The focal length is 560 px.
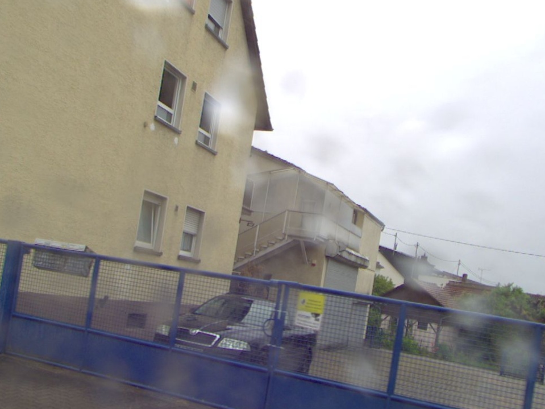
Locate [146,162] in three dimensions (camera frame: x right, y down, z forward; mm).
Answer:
(-2817, -881, 12658)

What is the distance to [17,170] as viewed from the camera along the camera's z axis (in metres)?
9.35

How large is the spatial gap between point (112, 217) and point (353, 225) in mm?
17570

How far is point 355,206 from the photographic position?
26026 millimetres

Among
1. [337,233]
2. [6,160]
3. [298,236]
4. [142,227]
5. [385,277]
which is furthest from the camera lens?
[385,277]

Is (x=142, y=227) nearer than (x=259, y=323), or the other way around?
(x=259, y=323)

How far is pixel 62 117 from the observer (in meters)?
10.2

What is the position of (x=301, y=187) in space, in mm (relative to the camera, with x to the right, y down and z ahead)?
(1260, -677, 24569)

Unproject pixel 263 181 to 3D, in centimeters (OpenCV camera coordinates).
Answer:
(-36, -84, 2282)

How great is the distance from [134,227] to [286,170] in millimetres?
10748

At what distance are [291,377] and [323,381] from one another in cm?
80

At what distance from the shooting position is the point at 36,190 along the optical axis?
974 cm

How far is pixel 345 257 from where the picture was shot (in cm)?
2350

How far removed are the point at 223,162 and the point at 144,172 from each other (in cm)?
369

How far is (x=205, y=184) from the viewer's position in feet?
50.0

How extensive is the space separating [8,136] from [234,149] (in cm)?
820

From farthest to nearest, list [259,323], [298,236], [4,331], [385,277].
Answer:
[385,277], [298,236], [4,331], [259,323]

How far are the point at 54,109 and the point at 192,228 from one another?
5.77 m

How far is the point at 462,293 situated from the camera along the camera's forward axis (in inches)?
2198

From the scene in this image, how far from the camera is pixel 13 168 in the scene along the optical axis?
9255 millimetres

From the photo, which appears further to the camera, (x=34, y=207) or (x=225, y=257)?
(x=225, y=257)

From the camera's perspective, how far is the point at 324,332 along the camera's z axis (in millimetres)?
5903
